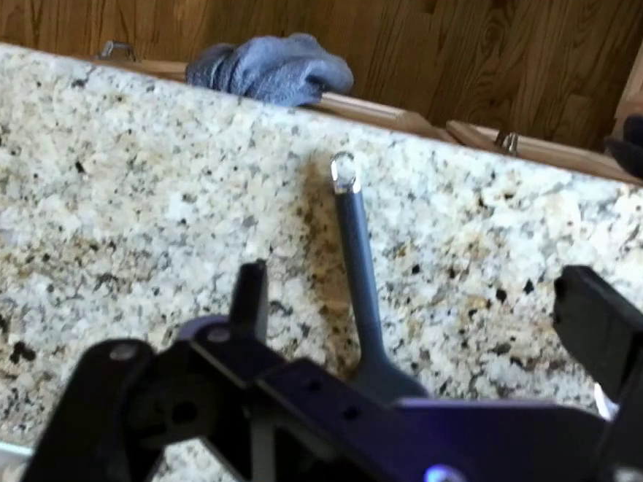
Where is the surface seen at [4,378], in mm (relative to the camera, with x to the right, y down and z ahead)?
(-302, 131, 507)

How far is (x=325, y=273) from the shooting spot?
45.9 cm

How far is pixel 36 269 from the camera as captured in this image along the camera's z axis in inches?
18.84

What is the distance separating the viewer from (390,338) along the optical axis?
1.540 feet

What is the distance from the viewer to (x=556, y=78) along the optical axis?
1.335 m

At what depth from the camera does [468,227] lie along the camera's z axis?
0.441m

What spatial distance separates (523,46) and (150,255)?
117.4 cm

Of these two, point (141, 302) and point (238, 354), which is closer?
point (238, 354)

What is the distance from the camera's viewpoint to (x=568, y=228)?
1.432ft

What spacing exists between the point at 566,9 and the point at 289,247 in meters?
1.173

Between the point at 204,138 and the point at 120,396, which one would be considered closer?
the point at 120,396

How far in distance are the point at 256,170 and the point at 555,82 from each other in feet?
3.765

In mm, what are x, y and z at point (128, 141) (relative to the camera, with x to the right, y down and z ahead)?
(-160, -83, 442)

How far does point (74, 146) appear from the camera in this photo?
1.465ft

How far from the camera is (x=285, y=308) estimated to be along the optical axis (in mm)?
470

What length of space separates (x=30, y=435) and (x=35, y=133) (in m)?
0.295

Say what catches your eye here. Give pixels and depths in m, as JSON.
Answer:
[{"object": "counter", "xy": [137, 197], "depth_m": 0.454}]

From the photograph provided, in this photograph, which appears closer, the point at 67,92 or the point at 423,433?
the point at 423,433
